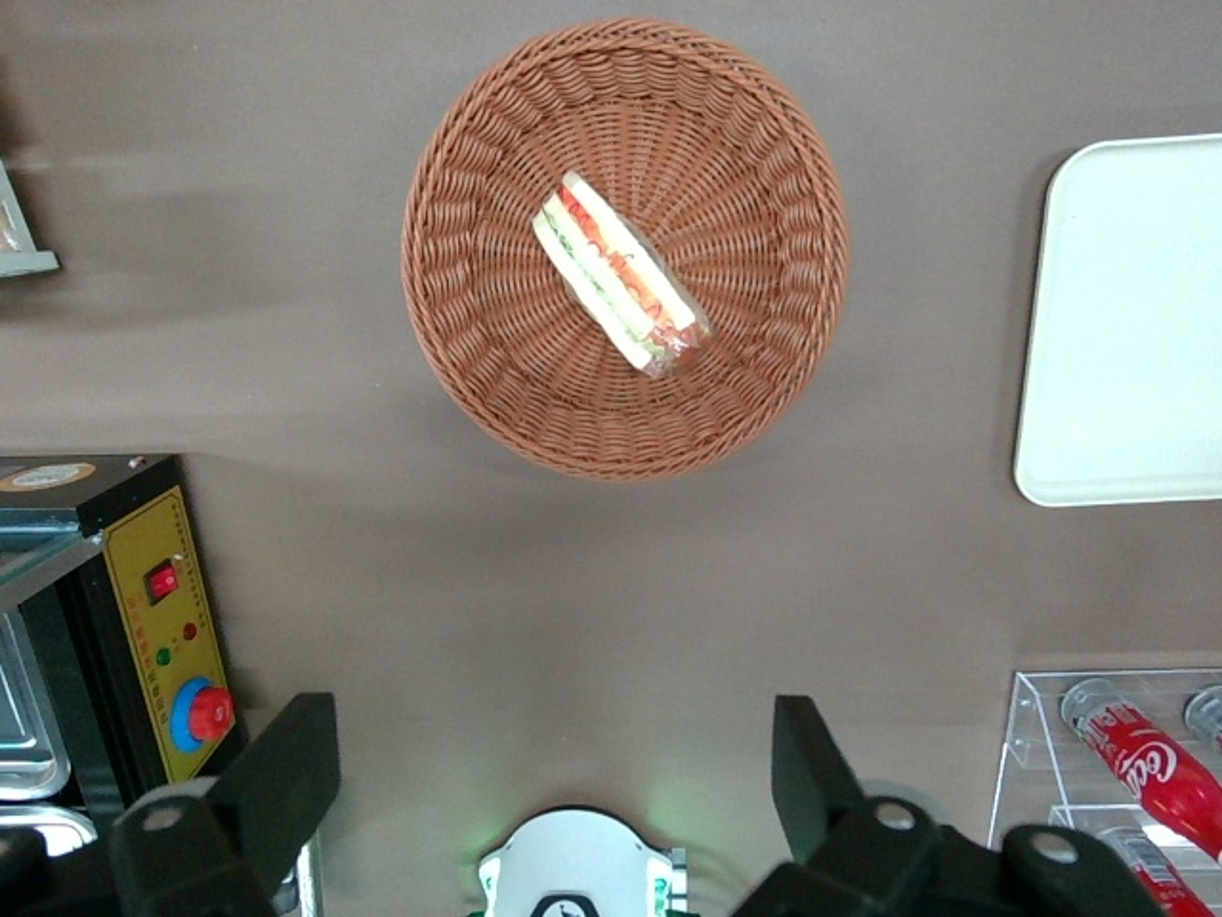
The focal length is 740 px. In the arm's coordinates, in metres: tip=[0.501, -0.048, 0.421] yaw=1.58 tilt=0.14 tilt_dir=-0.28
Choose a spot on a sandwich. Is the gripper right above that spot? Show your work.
Sandwich: pixel (623, 277)
Spot straight below the gripper: (618, 374)
Gap right in the image ≈ 0.007 m
Gap up in the image ≈ 0.075 m
Image right, in the arm's axes = (cos(yaw), sin(yaw)) = (cos(1.58), sin(1.58)) = (-0.009, 1.000)
Image up, in the arm's axes = (-sin(yaw), cos(yaw)) = (-1.000, -0.009)
Move = gap right × image right + gap up × image up = 0.007 × (-0.009, 1.000) + 0.075 × (-1.000, -0.009) = (-0.075, 0.006) m
Goal = tip + move = (0.501, -0.048) + (-0.075, 0.006) = (0.426, -0.042) m
Distance to move = √((-0.075)² + 0.006²) = 0.075 m
Lined up (within 0.02 m)? 0.075 ≥ 0.02, so no
